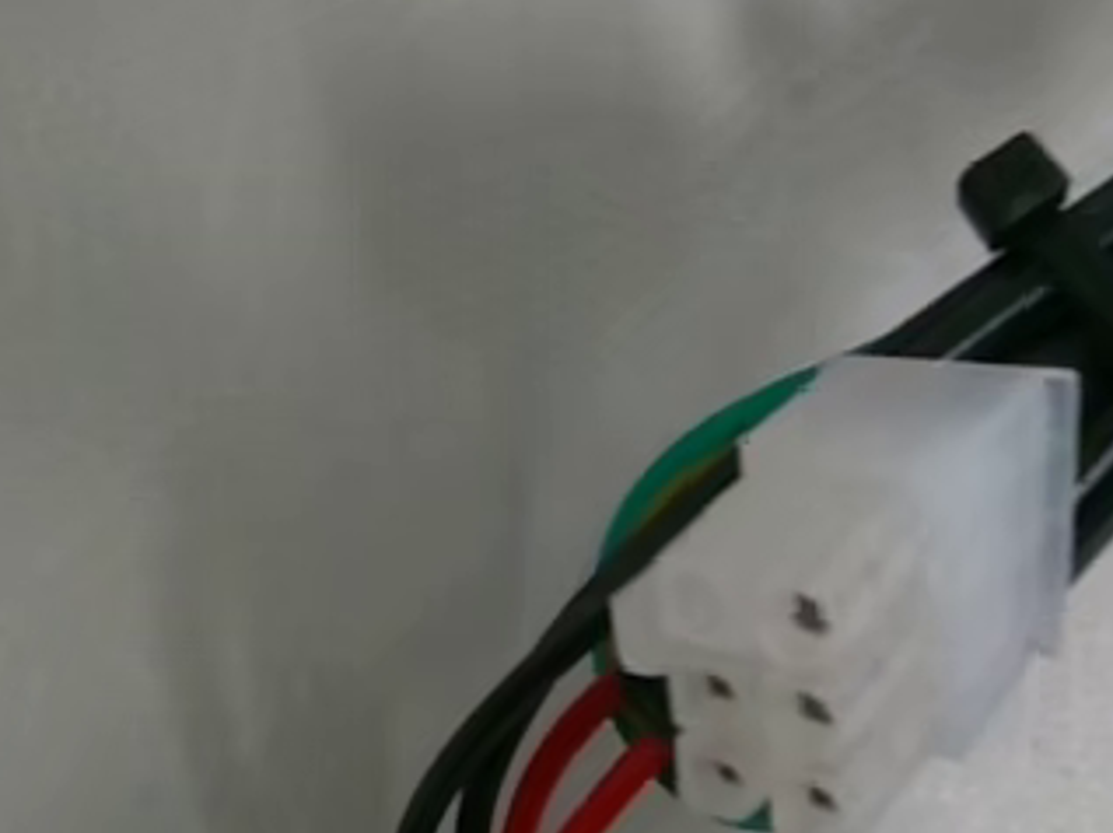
Work out how long the white connector is. 2.4 centimetres
Estimate the camera's range to the white connector. 5.2 centimetres
